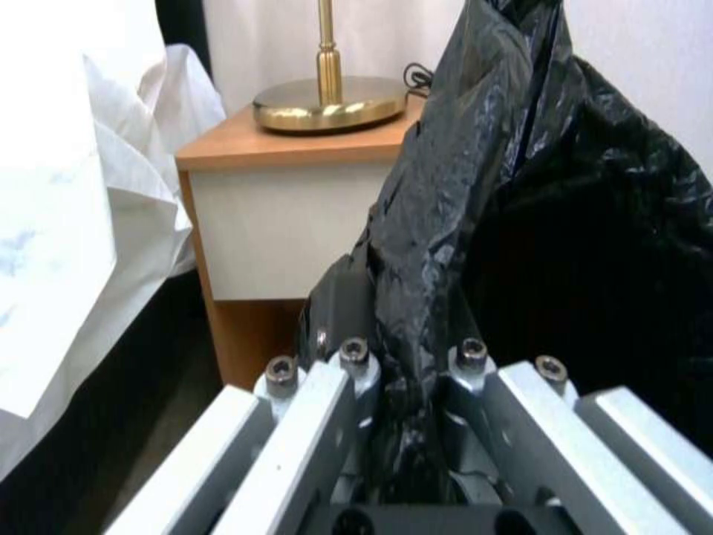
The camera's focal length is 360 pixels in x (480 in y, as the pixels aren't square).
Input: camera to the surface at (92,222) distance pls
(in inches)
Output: 9.1 in
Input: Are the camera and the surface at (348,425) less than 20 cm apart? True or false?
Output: true
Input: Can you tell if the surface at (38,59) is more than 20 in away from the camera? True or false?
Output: false
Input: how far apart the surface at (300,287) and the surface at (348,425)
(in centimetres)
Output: 40.7 cm
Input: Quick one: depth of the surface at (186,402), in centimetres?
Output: 77.5 cm
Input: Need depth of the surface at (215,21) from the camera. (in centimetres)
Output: 73.4 cm
